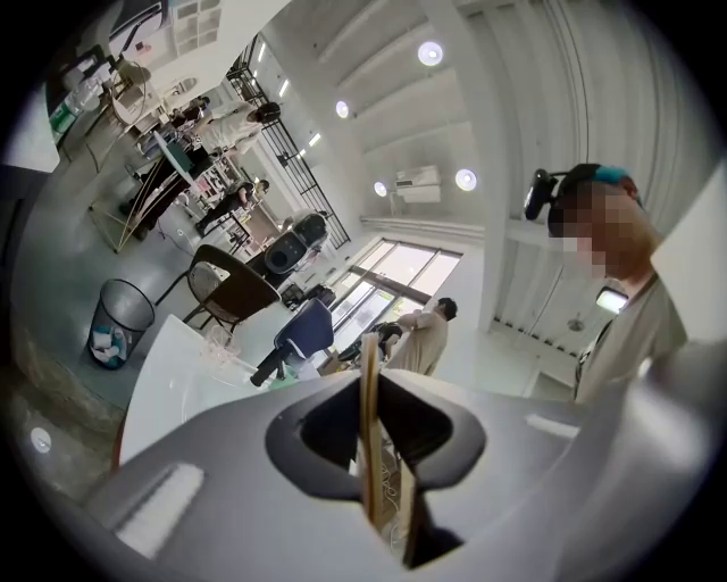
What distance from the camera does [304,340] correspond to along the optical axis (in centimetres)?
116.2

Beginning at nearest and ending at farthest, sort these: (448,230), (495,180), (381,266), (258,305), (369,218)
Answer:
(258,305) < (495,180) < (448,230) < (381,266) < (369,218)

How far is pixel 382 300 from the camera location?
14.704ft

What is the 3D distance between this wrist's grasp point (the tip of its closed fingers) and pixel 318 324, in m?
1.192

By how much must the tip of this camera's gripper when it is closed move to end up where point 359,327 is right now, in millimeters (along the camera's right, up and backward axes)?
(-191, -903, -4085)

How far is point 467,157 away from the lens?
10.503ft

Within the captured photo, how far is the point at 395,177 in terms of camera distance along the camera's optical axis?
4987mm

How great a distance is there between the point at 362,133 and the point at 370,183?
1.752 metres

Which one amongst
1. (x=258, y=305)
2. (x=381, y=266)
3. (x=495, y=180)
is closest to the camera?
(x=258, y=305)

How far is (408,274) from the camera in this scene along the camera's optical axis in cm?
464.6

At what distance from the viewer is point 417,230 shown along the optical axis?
5283mm

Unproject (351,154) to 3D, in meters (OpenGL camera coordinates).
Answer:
(-0.519, 4.598, -4.916)

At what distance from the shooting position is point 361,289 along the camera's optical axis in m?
5.108

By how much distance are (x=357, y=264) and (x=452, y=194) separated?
374.0cm

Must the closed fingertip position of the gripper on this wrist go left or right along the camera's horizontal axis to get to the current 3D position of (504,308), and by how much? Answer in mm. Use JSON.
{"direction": "right", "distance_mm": 2150}

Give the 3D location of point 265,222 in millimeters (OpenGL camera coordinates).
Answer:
(-3514, 2332, -5208)

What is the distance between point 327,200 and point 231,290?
585.8 cm

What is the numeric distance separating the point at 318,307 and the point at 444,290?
3049mm

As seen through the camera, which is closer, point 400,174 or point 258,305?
point 258,305

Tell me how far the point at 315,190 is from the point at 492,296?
19.136ft

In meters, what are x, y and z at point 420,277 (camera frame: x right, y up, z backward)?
(1.419, 0.306, -4.387)

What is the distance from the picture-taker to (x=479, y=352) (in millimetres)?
2381

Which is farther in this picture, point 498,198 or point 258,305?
point 498,198

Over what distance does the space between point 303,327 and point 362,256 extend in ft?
17.031

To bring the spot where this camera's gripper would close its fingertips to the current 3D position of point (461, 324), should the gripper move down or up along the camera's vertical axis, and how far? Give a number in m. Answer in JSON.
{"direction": "down", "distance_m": 0.580}

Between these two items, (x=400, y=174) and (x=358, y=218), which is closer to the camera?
(x=400, y=174)

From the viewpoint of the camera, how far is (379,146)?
447.6cm
